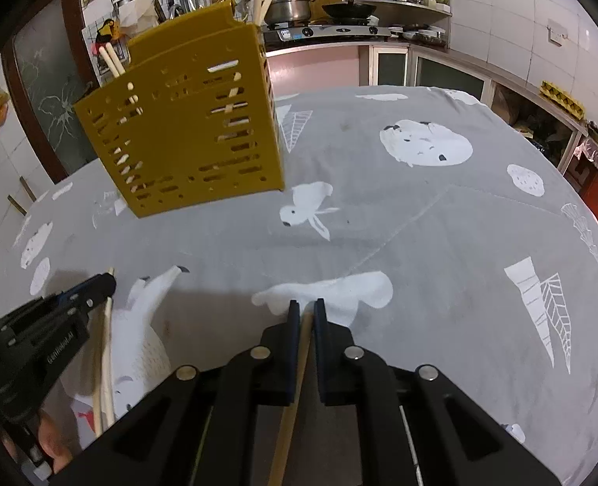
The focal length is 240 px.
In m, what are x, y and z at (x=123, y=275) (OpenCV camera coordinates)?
(-0.145, 0.026, 0.159)

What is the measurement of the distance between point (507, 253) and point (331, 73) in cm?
124.8

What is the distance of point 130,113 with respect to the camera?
0.123 meters

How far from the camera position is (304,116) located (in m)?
0.266

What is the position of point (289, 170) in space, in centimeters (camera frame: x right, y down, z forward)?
(-0.8, -6.4, 20.5)

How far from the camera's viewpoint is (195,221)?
183 mm

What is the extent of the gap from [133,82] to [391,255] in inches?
8.16

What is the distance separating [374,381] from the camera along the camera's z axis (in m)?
0.060

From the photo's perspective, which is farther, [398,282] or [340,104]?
[340,104]

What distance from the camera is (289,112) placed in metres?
0.275

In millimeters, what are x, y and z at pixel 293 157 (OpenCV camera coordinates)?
(-5, -81, 218)

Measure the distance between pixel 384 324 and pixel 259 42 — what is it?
0.184 metres

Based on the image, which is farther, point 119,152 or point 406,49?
point 406,49

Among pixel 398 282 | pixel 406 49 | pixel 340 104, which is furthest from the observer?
pixel 406 49

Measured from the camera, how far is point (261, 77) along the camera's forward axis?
0.124 metres

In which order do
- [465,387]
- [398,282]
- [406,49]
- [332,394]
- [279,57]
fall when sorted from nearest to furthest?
[332,394]
[465,387]
[398,282]
[279,57]
[406,49]

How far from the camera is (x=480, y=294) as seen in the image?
11.6 centimetres

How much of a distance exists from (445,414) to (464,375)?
0.074 m

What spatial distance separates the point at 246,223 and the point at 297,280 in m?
0.062

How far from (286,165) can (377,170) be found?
0.264 feet

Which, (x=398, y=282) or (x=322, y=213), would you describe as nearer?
(x=398, y=282)

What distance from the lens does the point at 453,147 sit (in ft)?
0.679

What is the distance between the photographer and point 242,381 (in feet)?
0.199
